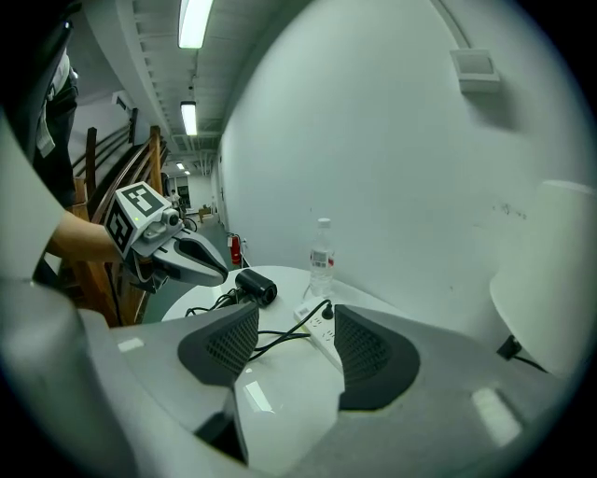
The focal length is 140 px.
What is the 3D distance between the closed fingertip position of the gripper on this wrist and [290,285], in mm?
359

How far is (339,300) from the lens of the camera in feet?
1.222

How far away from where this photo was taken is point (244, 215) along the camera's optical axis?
1.489m

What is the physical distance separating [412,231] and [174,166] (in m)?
5.686

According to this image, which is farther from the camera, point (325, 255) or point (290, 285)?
point (290, 285)

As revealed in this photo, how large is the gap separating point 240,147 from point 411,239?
1648 mm

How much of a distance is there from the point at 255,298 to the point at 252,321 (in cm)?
29.5

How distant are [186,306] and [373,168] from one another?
653 mm

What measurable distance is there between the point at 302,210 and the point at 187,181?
17.068ft

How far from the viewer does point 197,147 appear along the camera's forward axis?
9.379ft

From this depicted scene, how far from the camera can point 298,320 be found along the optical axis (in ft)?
0.991

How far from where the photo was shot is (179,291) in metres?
1.407

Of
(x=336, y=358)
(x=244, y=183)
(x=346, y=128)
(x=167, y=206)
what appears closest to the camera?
(x=167, y=206)

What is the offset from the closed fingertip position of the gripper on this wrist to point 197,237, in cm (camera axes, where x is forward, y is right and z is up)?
(10.4, -16.4, 5.2)

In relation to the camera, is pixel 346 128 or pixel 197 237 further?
pixel 346 128

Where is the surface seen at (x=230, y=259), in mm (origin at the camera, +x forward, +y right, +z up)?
(2210, -1121, -370)

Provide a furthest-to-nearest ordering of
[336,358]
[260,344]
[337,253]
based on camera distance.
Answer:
[337,253]
[260,344]
[336,358]

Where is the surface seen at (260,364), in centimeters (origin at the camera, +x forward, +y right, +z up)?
(21.4, -7.3, -24.9)

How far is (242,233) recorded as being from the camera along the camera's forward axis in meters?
1.782

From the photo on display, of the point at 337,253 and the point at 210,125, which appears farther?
the point at 210,125

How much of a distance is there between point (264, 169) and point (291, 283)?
2.494 ft

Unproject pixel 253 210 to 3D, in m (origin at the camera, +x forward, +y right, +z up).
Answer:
(1.206, -0.397, 0.234)

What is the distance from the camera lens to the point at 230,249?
1907mm

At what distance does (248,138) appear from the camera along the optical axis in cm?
104.5

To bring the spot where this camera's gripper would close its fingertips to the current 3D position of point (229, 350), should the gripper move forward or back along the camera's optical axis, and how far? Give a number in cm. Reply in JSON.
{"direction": "back", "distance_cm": 4.6}

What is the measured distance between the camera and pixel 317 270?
360 millimetres

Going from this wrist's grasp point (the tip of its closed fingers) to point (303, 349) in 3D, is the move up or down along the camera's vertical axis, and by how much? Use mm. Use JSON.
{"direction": "down", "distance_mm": 182}
